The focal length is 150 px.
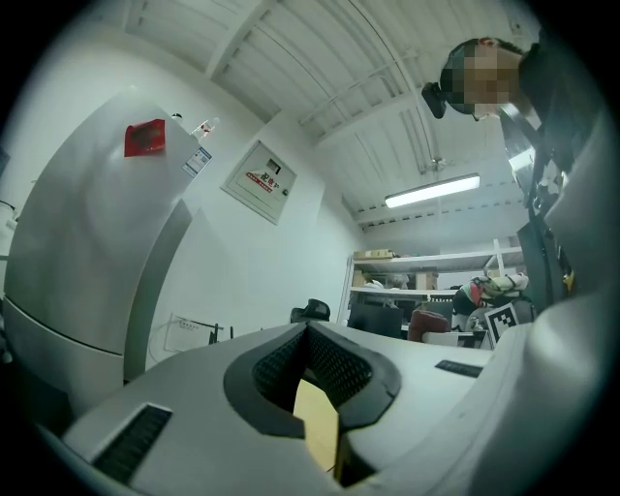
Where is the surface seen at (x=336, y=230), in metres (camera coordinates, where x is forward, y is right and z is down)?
(2.157, 0.414, -0.272)

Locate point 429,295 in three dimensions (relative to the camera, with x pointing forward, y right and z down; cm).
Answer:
(138.9, 141.7, 56.2)

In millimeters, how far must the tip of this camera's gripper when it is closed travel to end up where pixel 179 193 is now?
620

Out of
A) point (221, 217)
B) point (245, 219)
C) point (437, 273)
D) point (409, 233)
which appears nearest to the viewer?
point (221, 217)

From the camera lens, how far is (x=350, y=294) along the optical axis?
2.080 metres

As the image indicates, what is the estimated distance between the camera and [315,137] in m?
1.562

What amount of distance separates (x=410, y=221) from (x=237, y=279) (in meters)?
2.959

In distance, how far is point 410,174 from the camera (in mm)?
1671

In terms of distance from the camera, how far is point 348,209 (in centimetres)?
252.9

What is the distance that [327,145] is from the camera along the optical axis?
4.926 feet

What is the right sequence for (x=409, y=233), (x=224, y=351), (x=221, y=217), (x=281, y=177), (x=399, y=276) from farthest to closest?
(x=409, y=233) → (x=399, y=276) → (x=281, y=177) → (x=221, y=217) → (x=224, y=351)

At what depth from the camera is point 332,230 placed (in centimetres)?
207.0

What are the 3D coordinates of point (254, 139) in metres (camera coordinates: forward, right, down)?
(0.983, -0.441, -0.875)

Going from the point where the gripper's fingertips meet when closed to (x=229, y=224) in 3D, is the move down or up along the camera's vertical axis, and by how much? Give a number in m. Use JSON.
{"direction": "up", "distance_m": 0.203}

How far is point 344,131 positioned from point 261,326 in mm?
1968

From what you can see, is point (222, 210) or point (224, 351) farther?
point (222, 210)

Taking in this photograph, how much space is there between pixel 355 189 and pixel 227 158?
188.3 cm

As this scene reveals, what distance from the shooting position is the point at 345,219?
93.95 inches

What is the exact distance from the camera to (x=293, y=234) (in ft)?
3.998

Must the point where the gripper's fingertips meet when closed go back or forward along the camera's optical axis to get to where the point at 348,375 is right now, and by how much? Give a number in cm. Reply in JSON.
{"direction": "back", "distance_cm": 4.9}

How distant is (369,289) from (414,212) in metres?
1.452

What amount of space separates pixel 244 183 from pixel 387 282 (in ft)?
7.872

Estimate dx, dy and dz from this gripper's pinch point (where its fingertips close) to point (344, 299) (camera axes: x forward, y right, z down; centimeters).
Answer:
(194.9, 51.4, 71.0)

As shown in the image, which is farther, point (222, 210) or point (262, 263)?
point (262, 263)

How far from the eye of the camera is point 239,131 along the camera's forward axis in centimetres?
109.5

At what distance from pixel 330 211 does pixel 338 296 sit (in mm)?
1249

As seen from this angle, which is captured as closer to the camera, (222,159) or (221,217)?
(221,217)
